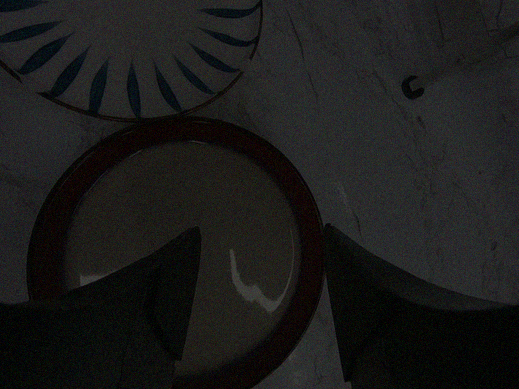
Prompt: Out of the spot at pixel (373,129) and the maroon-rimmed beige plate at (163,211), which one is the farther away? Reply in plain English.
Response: In terms of distance to the camera, between the spot at pixel (373,129) and the maroon-rimmed beige plate at (163,211) the larger belongs to the spot at pixel (373,129).

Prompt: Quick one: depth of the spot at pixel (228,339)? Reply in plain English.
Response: From the viewpoint of this photo, the spot at pixel (228,339) is 24.5 cm away.

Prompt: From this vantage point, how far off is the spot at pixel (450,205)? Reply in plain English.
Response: From the lens, the spot at pixel (450,205) is about 33.2 cm away.

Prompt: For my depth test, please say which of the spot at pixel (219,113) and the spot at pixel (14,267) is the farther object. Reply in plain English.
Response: In terms of distance to the camera, between the spot at pixel (219,113) and the spot at pixel (14,267) the larger belongs to the spot at pixel (219,113).

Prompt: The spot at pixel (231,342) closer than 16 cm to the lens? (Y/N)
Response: N.

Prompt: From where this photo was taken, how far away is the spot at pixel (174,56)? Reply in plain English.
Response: The depth at the spot at pixel (174,56) is 24.2 cm.

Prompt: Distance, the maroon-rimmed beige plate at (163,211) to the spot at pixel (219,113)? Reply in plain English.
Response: The straight-line distance between the maroon-rimmed beige plate at (163,211) and the spot at pixel (219,113) is 9.1 cm.

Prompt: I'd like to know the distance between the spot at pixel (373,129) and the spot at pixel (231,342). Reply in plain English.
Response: Taking depth into account, the spot at pixel (373,129) and the spot at pixel (231,342) are 23.0 cm apart.

